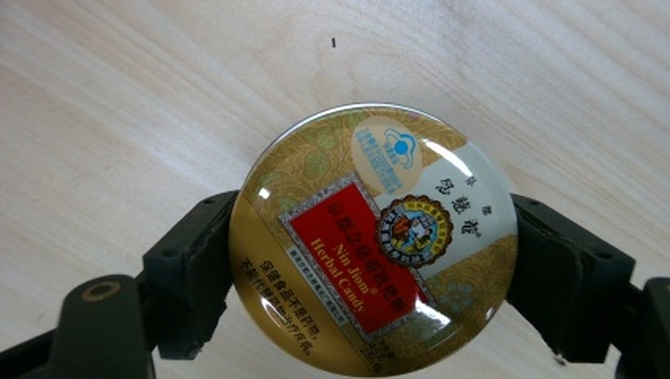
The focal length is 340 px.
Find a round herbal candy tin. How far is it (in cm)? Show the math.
Pixel: (373, 225)
Endpoints: (229, 240), (515, 240)
Size in pixels = 515 − 229 = 286 px
Real size ≈ 5.9 cm
Depth = focal length × real size ÷ size in pixels = 340 × 5.9 ÷ 286 = 7.0 cm
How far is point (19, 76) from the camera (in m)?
0.121
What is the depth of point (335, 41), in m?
0.119
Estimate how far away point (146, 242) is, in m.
0.135
